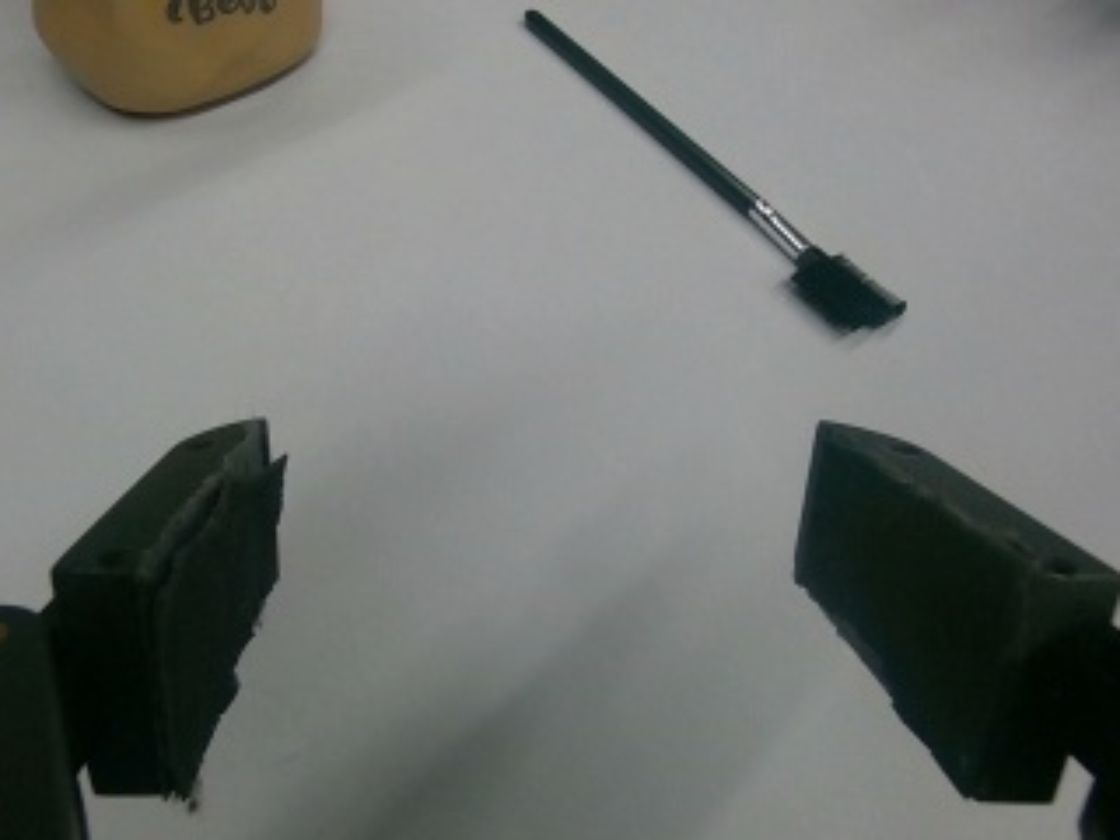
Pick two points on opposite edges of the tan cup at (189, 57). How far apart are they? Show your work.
True size ~ 7.1 cm
Endpoints: (57, 57), (306, 57)
Size in pixels = 306 - 57 = 249 px
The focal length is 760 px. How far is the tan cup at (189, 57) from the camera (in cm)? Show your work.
Distance = focal length * true size / size in pixels = 760 * 7.1 / 249 = 21.7 cm
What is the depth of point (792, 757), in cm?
13.8
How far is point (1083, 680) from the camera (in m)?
0.066
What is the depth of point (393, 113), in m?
0.239
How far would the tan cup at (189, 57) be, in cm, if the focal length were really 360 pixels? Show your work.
Distance = focal length * true size / size in pixels = 360 * 7.1 / 249 = 10.3 cm
